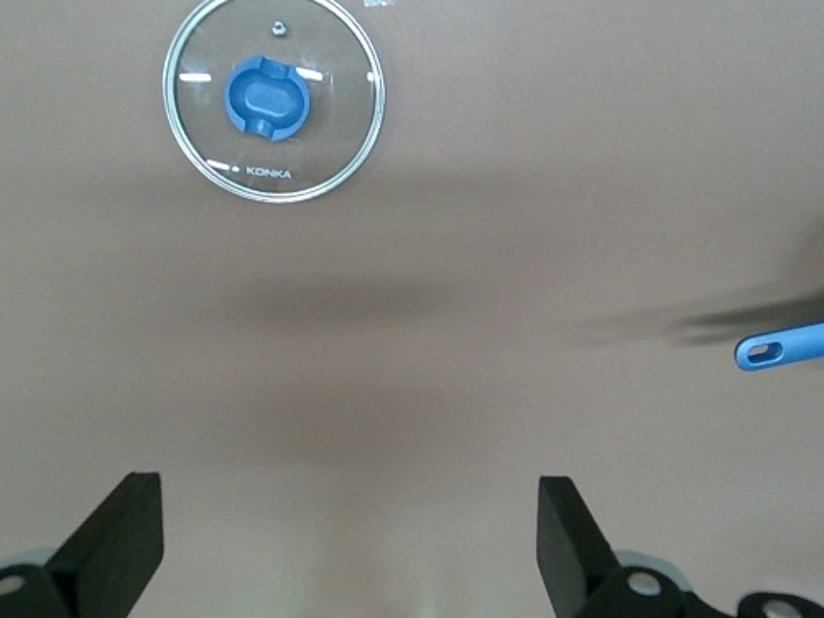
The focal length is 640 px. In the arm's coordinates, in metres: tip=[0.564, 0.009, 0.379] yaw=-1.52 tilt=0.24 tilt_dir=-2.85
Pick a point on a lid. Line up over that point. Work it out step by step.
Lid: at (273, 83)
Going straight down, the gripper lands at: (352, 178)
Error right in the picture ≈ -0.053 m
Error up in the picture ≈ 0.081 m
Picture right, in the arm's axes = (cos(yaw), sin(yaw)) = (cos(-1.52), sin(-1.52)) = (0.051, -0.999)
Picture up, in the arm's axes = (-sin(yaw), cos(yaw)) = (0.999, 0.051)
Move = error right × picture right + error up × picture up = -0.053 × (0.051, -0.999) + 0.081 × (0.999, 0.051) = (0.078, 0.057) m
Goal = tip + move = (0.564, 0.009) + (0.078, 0.057) = (0.642, 0.066) m
Length of the move = √(0.078² + 0.057²) = 0.097 m
Lined up to begin with (within 0.02 m)? 0.097 ≥ 0.02, so no
